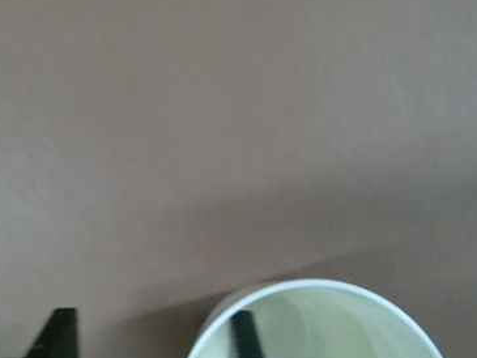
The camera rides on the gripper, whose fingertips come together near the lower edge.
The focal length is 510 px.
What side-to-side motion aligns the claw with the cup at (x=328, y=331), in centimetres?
I'd say 6.7 centimetres right.

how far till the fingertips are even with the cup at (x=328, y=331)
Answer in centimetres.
That'd be 3.3 centimetres.

